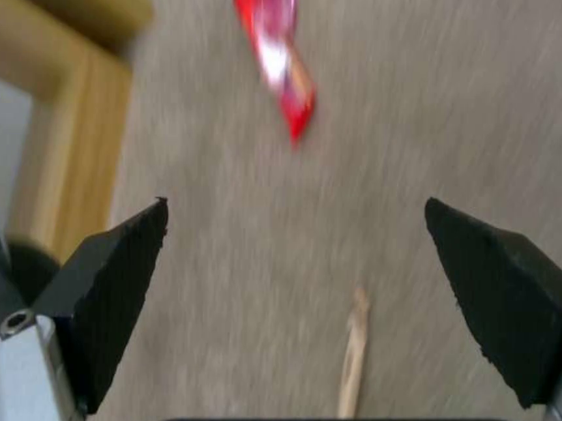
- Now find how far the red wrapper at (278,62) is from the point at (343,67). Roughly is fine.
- Roughly 9 cm.
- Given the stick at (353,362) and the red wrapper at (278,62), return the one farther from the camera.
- The red wrapper.
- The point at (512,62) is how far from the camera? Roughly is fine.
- It's 29 cm away.
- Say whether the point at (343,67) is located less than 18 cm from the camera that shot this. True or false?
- false
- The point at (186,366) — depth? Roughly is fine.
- Looks like 46 cm.
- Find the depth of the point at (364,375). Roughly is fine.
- It's about 31 cm away.
